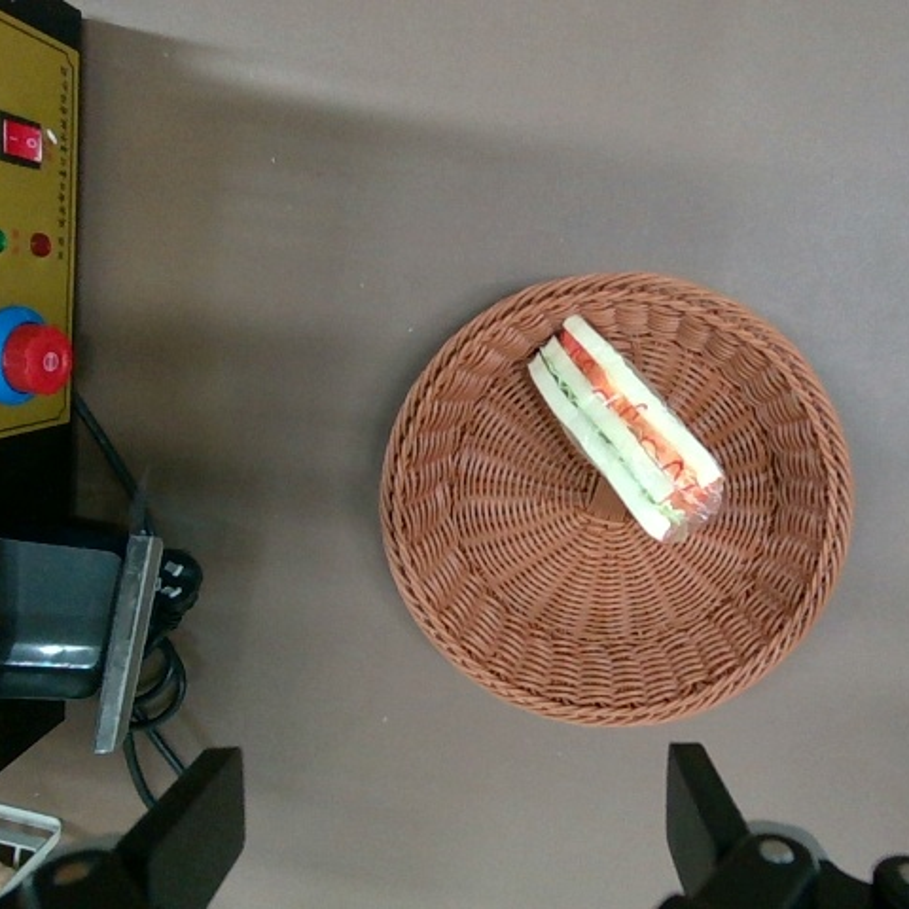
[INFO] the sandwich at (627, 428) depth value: 40 cm
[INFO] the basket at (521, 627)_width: 30 cm
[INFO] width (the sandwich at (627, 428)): 5 cm
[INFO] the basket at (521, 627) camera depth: 52 cm
